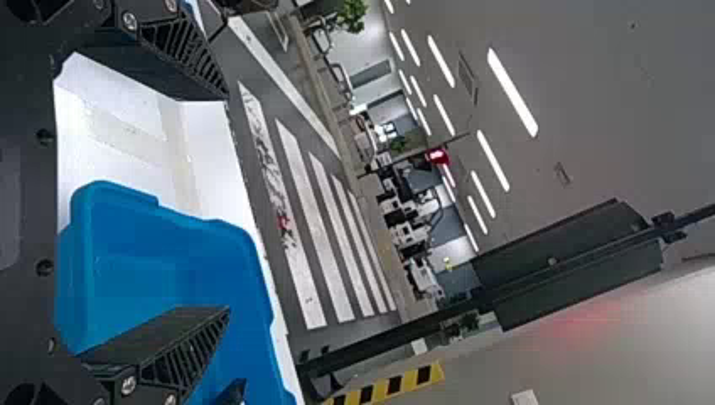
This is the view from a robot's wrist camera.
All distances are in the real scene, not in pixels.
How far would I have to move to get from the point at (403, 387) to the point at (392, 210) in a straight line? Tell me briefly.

6.53 metres

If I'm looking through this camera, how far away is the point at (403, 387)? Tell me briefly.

Depth: 2.20 metres.

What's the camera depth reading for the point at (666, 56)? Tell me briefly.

Around 2.12 metres.

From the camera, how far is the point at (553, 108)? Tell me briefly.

Maybe 3.71 metres.

